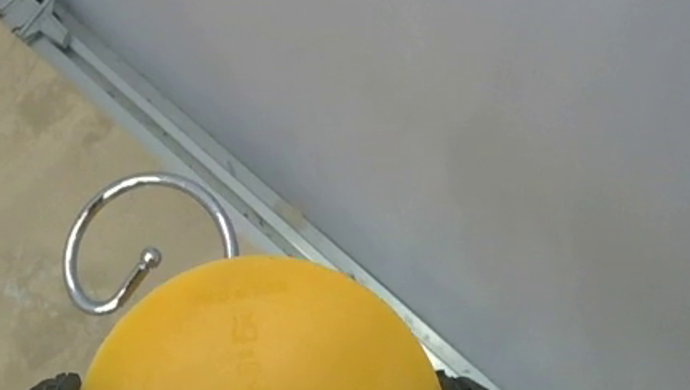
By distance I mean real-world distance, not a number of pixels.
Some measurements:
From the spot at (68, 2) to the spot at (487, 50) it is 49.8 cm.
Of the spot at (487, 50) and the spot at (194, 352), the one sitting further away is the spot at (487, 50).
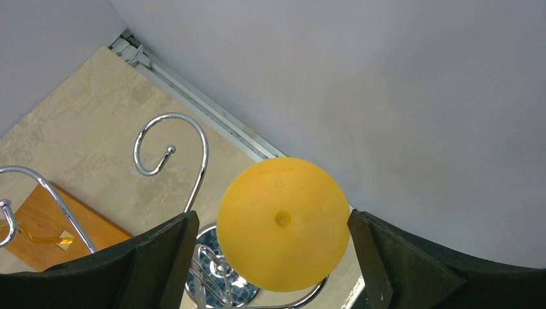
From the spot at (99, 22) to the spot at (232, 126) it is 34.3 cm.
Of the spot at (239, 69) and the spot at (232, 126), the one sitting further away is the spot at (232, 126).
